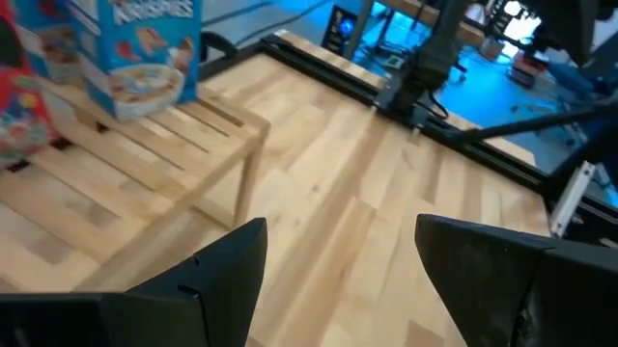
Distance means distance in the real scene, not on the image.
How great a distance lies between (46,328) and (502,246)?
0.266ft

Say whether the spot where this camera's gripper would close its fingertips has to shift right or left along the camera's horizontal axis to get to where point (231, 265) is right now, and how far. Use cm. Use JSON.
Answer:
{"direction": "left", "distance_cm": 2.9}

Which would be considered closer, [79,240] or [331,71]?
[79,240]

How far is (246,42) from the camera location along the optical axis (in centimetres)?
74.2

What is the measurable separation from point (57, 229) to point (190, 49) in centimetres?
15.5

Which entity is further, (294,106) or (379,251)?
(294,106)

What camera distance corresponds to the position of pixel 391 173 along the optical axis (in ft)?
1.924

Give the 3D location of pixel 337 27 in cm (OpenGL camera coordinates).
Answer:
(22.6, 132.8, -276.5)

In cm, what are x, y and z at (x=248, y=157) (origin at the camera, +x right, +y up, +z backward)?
(-6.2, 1.9, -30.5)

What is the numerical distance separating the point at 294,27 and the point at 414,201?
3.248m

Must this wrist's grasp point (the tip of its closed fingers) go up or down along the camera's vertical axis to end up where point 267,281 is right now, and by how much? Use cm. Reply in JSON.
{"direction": "down", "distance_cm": 10.6}

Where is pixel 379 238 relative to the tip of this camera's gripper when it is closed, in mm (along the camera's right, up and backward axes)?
(90, -73, -357)

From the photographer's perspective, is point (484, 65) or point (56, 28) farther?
point (484, 65)

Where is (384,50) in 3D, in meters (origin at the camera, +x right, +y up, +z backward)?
(0.761, 1.325, -3.264)

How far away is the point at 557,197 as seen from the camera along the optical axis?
0.659 m

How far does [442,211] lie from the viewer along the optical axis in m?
0.552

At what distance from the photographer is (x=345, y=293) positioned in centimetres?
38.8

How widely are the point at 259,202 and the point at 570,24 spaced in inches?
15.44

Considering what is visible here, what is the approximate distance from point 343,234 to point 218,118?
0.841ft

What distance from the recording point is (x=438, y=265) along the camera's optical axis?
9.1 centimetres

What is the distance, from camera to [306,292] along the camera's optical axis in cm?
37.5

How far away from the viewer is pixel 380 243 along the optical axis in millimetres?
460

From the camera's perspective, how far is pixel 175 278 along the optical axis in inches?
2.56

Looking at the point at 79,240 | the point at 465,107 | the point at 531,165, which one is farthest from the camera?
the point at 465,107

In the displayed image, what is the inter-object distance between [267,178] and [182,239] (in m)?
0.157

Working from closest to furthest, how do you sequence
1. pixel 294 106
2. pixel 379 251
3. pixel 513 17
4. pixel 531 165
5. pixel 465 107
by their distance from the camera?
pixel 379 251
pixel 294 106
pixel 531 165
pixel 513 17
pixel 465 107

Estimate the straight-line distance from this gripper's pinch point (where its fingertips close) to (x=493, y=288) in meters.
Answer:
0.052
